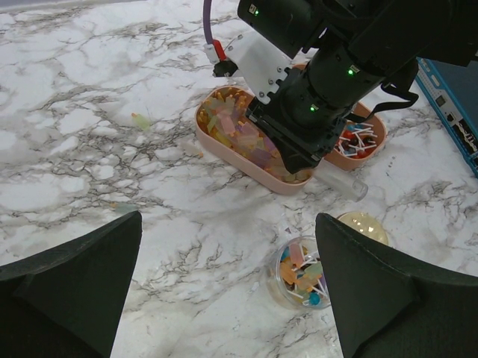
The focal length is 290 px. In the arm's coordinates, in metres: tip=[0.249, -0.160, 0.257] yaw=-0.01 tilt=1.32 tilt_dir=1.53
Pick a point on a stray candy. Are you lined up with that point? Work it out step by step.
Stray candy: pixel (140, 119)
Spot straight below the gripper: (212, 280)
Offset right in the picture ≈ -0.119 m
Offset up in the picture ≈ 0.234 m
Picture right, in the arm's axes = (cos(yaw), sin(yaw)) = (cos(-0.01), sin(-0.01)) = (1.000, -0.010)
Picture up, in the arm's axes = (-sin(yaw), cos(yaw)) = (0.010, 1.000)
Move = offset right · picture right + offset up · picture up = -0.119 · (1.000, -0.010) + 0.234 · (0.010, 1.000) = (-0.117, 0.235) m
Goal = tip + move = (0.249, -0.160) + (-0.117, 0.235) = (0.132, 0.075) m
Length of the move = √((-0.117)² + 0.235²) = 0.263 m
Lined up (within 0.02 m)? 0.263 ≥ 0.02, so no
